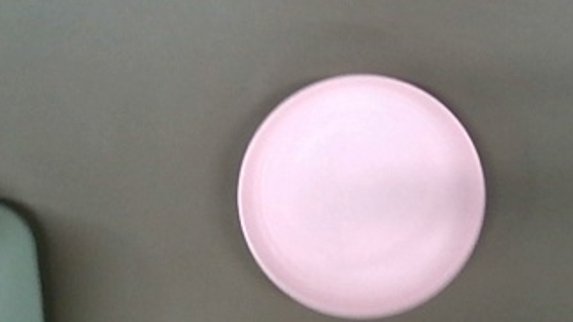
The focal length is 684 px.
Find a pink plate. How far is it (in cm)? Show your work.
Pixel: (362, 196)
Opposite edges: (237, 197), (485, 197)
Size in the image = 485 - 237 = 248 px
Real size ≈ 20.3 cm
Depth = focal length × real size / size in the image = 684 × 20.3 / 248 = 56.0 cm
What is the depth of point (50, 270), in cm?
58.2
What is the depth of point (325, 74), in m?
0.56
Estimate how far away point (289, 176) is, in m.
0.57
